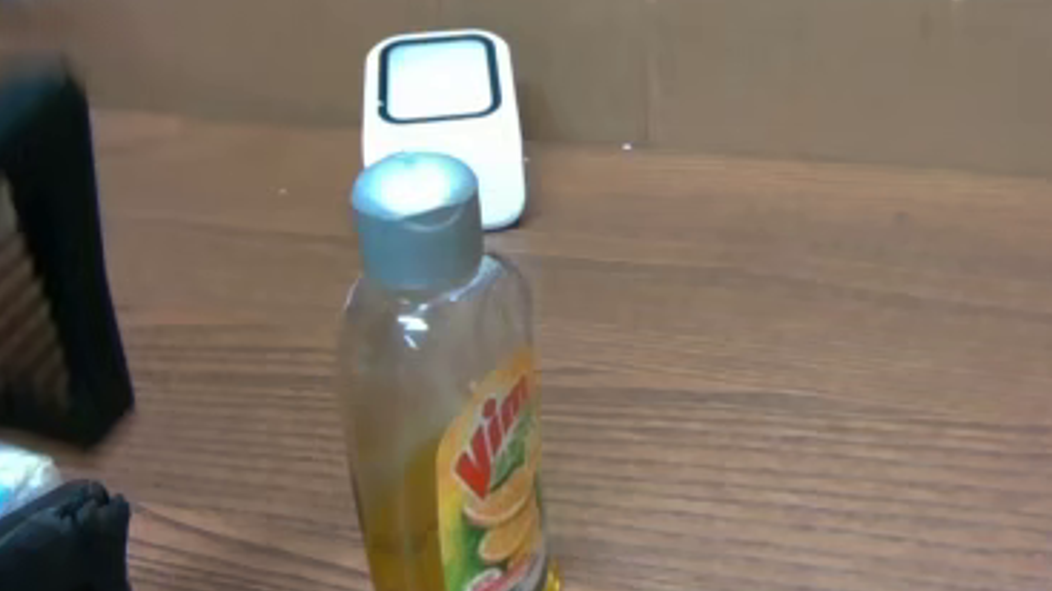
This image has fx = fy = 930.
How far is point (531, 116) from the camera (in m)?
0.673
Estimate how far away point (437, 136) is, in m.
0.529
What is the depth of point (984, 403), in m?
0.394
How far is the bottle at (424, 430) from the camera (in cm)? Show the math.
Physical size ≈ 5.0 cm
Edges: (348, 438), (536, 419)
Size in pixels = sqrt((536 - 348)^2 + (438 - 419)^2) = 189 px
Depth = focal length * physical size / size in pixels = 930 * 5.0 / 189 = 24.6 cm
